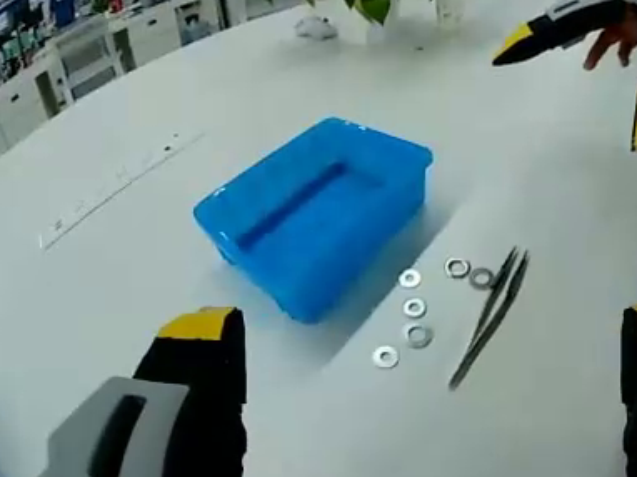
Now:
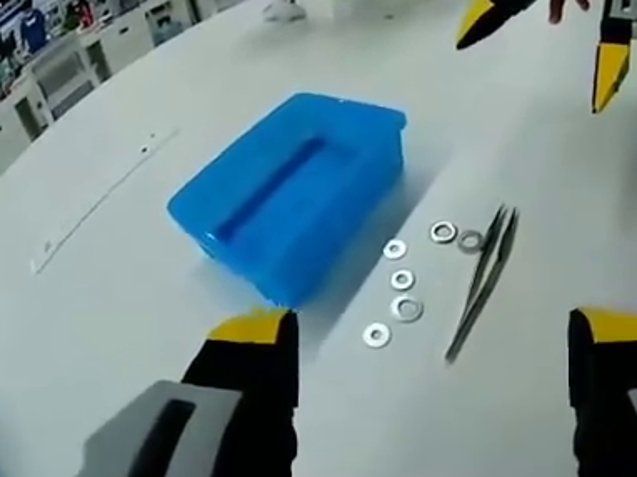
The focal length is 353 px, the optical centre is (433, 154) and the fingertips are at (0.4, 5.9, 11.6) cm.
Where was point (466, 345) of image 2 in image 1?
[470, 373]
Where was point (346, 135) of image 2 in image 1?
[372, 165]
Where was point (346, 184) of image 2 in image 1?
[368, 211]
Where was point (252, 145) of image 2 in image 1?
[281, 162]
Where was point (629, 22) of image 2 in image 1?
out of view
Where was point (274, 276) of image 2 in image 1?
[293, 290]
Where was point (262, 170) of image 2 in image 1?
[287, 187]
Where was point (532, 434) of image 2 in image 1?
[534, 458]
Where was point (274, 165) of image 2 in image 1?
[299, 184]
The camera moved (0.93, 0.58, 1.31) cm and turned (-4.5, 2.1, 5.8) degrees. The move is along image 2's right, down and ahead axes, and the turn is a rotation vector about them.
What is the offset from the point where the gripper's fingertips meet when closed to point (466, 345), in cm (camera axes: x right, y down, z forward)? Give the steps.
Match in image 1: (470, 373)
Lens distortion: too large to triangulate
Depth by eye ≈ 18.1 cm
Right of the camera ≈ 1.9 cm
Down from the camera ≈ 11.0 cm
From the fingertips = (right, down, depth) - fingertips = (1.9, 11.0, 18.1) - (0.4, 5.9, 11.6) = (1.5, 5.1, 6.5) cm
Would closing now pinch that exact spot? no
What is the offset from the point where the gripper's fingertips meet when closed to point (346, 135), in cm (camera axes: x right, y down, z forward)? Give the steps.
Match in image 1: (372, 165)
Lens distortion: too large to triangulate
Depth by eye ≈ 31.2 cm
Right of the camera ≈ -7.9 cm
Down from the camera ≈ -1.7 cm
From the fingertips = (right, down, depth) - fingertips = (-7.9, -1.7, 31.2) - (0.4, 5.9, 11.6) = (-8.3, -7.6, 19.6) cm
Would closing now pinch that exact spot? no
